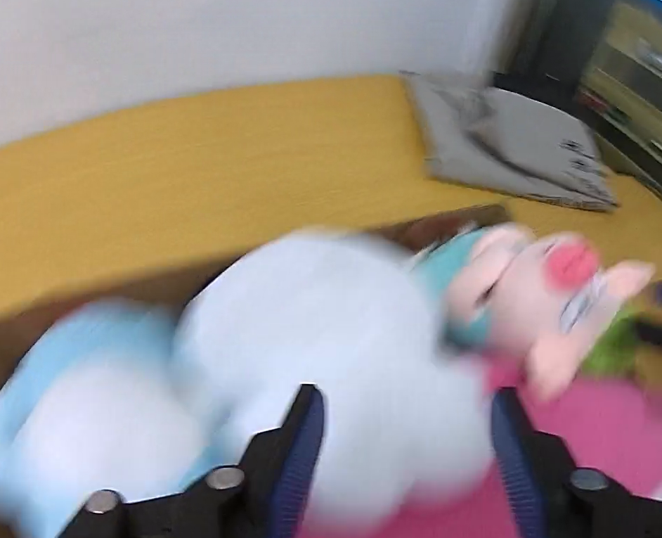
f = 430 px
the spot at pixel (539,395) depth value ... 242 millimeters.
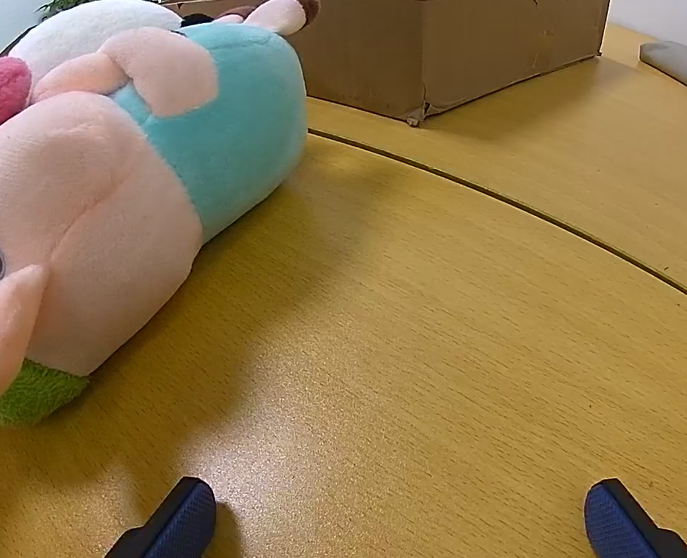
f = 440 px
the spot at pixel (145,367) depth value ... 151 millimeters.
